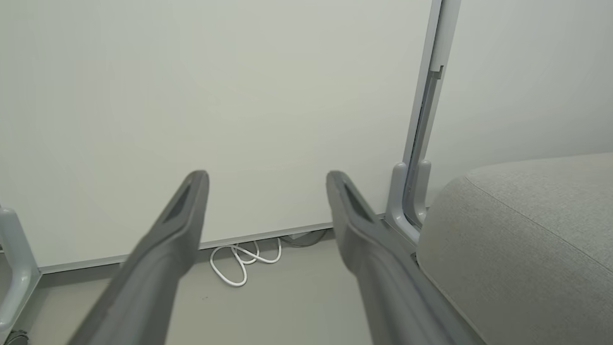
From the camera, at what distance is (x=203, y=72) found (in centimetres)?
61.2

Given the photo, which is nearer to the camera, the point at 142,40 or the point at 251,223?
the point at 142,40

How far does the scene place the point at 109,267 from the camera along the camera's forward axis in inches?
31.20

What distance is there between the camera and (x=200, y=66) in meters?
0.60

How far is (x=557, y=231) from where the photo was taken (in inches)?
18.15

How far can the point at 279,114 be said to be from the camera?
0.71m

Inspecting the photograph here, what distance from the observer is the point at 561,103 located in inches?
39.37

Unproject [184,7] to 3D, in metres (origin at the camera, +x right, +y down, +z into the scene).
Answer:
(-0.230, -0.313, 0.550)

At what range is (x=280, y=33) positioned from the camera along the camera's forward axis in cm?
63.1

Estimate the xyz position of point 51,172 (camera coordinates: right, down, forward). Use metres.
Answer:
(-0.531, 0.001, 0.591)

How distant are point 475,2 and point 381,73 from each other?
28.1 centimetres

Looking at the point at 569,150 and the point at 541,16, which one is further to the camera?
the point at 569,150

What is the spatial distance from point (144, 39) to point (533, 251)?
0.73m

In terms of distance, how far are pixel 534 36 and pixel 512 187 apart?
555mm

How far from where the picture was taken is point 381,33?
70.8 centimetres

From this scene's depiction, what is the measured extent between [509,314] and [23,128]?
90.9cm

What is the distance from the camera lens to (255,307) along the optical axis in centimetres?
72.2

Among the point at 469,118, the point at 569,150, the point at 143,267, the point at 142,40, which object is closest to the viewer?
the point at 143,267

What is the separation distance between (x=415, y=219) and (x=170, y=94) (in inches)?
29.98

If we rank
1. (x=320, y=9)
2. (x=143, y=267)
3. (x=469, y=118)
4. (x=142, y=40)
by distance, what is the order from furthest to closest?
1. (x=469, y=118)
2. (x=320, y=9)
3. (x=142, y=40)
4. (x=143, y=267)

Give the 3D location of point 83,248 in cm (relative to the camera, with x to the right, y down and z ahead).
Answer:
(-52.6, 18.2, 68.6)

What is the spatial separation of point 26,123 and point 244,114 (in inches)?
16.93

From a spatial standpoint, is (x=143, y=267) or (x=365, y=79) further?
(x=365, y=79)
